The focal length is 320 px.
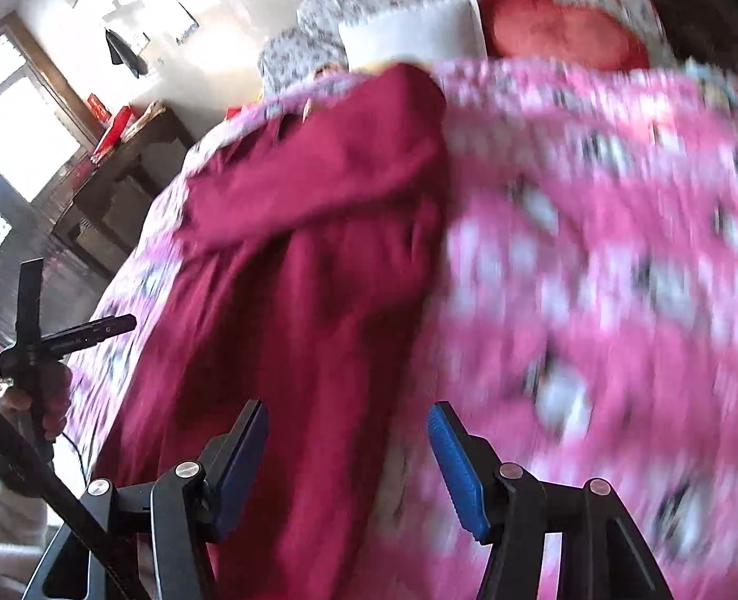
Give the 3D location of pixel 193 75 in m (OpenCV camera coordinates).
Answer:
(-0.909, -1.239, 1.239)

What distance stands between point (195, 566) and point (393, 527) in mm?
123

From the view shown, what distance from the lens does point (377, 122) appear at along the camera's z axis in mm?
240

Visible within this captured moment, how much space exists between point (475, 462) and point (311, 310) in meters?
0.164

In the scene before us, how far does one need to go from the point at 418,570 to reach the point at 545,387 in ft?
0.371

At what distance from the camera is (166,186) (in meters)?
2.064

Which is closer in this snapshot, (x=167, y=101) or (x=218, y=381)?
(x=218, y=381)

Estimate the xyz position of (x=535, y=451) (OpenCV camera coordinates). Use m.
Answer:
(0.084, 0.073, 0.132)

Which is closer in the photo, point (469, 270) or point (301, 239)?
point (469, 270)

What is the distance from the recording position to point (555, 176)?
0.691 feet

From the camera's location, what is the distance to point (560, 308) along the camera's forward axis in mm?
168

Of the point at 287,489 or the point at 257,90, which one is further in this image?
the point at 257,90

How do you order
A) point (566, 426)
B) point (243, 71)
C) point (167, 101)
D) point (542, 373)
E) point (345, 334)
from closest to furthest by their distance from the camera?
1. point (566, 426)
2. point (542, 373)
3. point (345, 334)
4. point (243, 71)
5. point (167, 101)

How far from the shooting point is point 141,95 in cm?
135.8

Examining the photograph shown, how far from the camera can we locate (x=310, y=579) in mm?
118

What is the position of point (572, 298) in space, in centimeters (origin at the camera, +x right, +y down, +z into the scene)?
(12.4, -0.3, 16.8)

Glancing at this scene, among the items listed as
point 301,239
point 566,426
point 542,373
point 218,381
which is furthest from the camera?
point 301,239

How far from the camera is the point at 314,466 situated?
0.156m

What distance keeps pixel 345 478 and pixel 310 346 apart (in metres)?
0.090

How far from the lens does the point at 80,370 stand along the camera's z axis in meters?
0.347

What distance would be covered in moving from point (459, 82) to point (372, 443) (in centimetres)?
40.2

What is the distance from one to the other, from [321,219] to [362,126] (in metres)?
0.089

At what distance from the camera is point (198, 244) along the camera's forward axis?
1.164 feet
